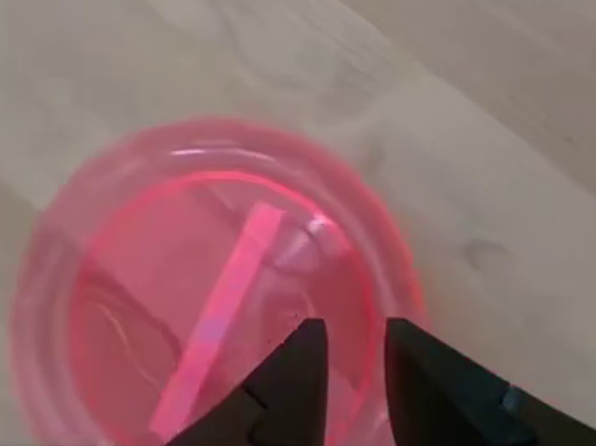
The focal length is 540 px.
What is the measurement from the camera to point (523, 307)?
0.18 m

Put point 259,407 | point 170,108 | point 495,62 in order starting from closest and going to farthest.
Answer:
point 259,407
point 495,62
point 170,108

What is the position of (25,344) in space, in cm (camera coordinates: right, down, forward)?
(-10.9, 4.9, 21.1)

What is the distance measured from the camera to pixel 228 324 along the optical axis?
0.20 metres

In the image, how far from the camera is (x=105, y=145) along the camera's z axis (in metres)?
0.21

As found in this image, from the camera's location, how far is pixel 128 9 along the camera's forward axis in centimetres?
21.6

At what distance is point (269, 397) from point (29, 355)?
178 millimetres

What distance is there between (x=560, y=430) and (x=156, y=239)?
167 millimetres

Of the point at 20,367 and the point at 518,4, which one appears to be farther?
the point at 20,367

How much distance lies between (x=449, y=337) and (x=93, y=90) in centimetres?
16.6

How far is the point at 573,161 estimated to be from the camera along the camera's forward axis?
180 mm

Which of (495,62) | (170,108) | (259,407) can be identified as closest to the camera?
(259,407)

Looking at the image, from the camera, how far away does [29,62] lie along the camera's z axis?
222mm

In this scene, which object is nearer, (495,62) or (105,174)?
(495,62)

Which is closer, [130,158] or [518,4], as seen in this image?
[518,4]

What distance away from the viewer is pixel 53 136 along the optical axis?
0.22 m

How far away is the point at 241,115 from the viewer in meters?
0.20

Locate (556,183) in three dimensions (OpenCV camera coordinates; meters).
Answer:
(0.088, -0.013, 0.180)

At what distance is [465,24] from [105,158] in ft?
0.47

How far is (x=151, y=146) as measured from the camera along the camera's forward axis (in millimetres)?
209

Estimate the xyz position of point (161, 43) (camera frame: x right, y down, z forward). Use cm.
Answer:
(-5.3, -7.0, 21.2)

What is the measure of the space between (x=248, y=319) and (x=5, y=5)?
167 mm

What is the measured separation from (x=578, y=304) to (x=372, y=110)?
0.317ft
